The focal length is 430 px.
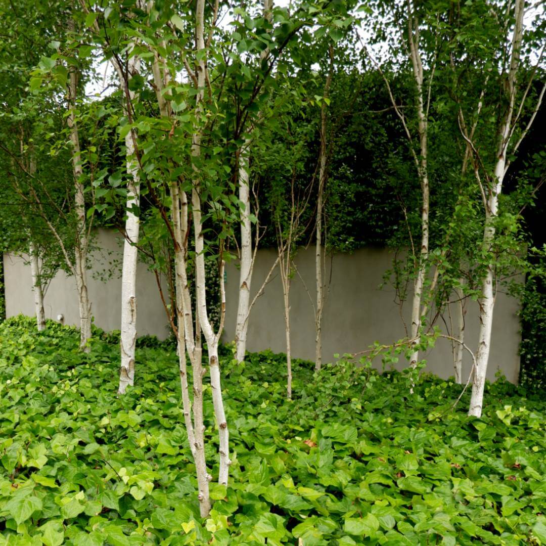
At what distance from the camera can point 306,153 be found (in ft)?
15.8

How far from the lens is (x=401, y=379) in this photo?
155 inches

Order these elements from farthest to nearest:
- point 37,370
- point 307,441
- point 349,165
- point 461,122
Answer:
point 349,165, point 37,370, point 461,122, point 307,441

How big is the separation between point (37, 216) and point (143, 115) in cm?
488

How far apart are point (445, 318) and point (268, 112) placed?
16.3 ft

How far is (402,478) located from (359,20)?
2.44m

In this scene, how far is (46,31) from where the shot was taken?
5.33 metres

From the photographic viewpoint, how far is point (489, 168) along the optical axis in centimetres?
373

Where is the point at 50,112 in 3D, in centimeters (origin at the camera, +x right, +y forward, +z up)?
(-267, 518, 193)

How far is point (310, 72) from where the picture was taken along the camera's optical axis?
463 centimetres

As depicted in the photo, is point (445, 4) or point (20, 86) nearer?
point (445, 4)

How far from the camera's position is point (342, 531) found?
2.18 m

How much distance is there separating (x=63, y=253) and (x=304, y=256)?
370 cm

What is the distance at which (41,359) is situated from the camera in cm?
500

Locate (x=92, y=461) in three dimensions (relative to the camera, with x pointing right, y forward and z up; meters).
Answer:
(-1.14, 2.72, -1.19)

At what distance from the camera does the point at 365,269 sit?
6.50m

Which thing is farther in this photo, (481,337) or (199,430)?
(481,337)

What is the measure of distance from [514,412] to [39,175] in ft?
19.9

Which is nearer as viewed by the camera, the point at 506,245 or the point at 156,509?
the point at 156,509

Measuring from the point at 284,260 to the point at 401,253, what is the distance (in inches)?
65.3

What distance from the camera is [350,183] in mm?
6258

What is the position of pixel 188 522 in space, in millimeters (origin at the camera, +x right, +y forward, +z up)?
(-399, 2047, -1184)

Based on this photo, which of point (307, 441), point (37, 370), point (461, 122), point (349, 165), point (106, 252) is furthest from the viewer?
point (106, 252)
